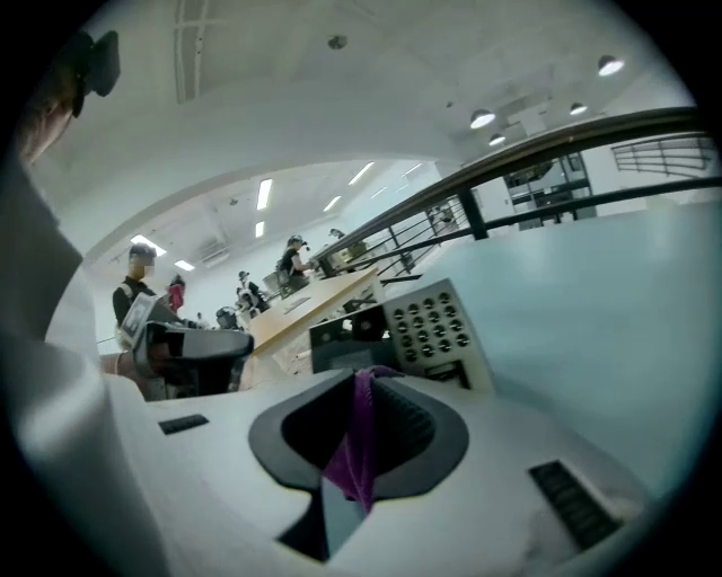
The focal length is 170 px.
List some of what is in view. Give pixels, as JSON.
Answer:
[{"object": "cloth", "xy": [359, 434]}]

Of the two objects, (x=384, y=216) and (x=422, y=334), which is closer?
(x=422, y=334)

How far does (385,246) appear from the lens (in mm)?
2828

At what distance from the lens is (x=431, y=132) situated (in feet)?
10.01

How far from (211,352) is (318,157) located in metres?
2.47

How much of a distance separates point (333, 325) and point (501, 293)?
0.27 meters

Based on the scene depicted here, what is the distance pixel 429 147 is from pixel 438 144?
501 mm

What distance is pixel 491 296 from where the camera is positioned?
0.813 ft

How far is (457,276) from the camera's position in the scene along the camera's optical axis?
384 mm

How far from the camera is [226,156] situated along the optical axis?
1.19 meters

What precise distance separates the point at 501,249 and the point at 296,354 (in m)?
2.42

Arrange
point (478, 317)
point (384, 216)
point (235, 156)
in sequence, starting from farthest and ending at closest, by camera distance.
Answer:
point (235, 156) → point (384, 216) → point (478, 317)

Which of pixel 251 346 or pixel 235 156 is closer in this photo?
pixel 251 346

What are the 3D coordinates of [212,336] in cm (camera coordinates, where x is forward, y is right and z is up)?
(15.4, -17.0, -5.8)

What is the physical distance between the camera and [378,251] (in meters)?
2.69

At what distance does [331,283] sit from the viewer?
1238mm

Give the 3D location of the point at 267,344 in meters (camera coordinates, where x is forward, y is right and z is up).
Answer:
(0.652, -0.398, -0.249)

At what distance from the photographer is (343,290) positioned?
0.89 m
